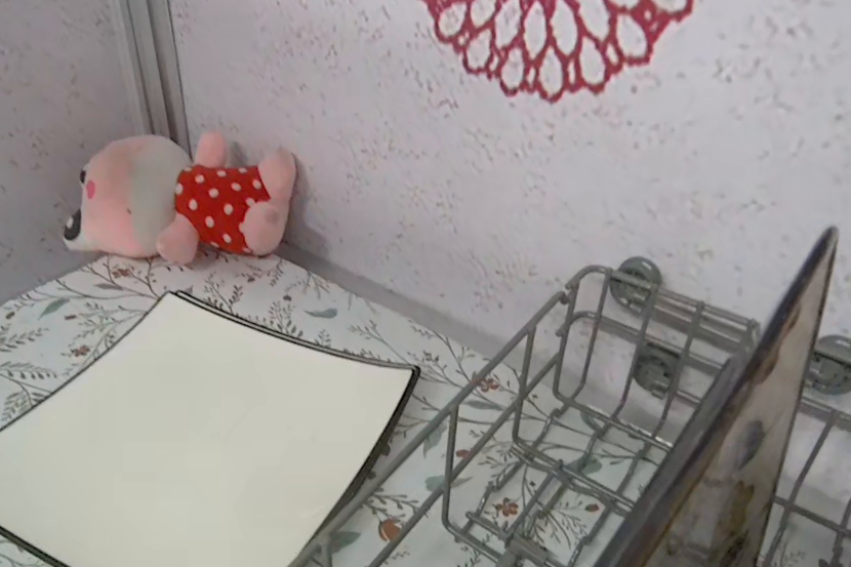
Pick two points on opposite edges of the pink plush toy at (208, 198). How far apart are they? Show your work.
Physical size ≈ 18.1 cm
Opposite edges: (81, 182), (289, 209)
Size in pixels = √((289 − 81)² + (209 − 182)²) = 210 px
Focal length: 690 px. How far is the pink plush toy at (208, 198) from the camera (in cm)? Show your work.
Depth = focal length × physical size ÷ size in pixels = 690 × 18.1 ÷ 210 = 59.5 cm
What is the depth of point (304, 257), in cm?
67.3
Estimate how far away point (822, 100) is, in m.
0.369
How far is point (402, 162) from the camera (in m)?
0.562
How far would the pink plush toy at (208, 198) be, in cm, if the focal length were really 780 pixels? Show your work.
Depth = focal length × physical size ÷ size in pixels = 780 × 18.1 ÷ 210 = 67.2 cm
